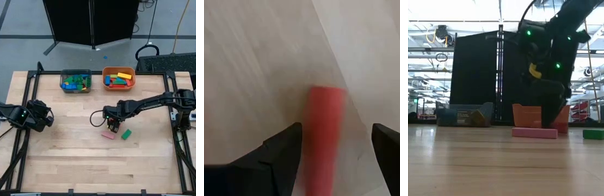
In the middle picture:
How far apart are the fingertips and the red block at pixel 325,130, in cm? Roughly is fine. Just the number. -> 1
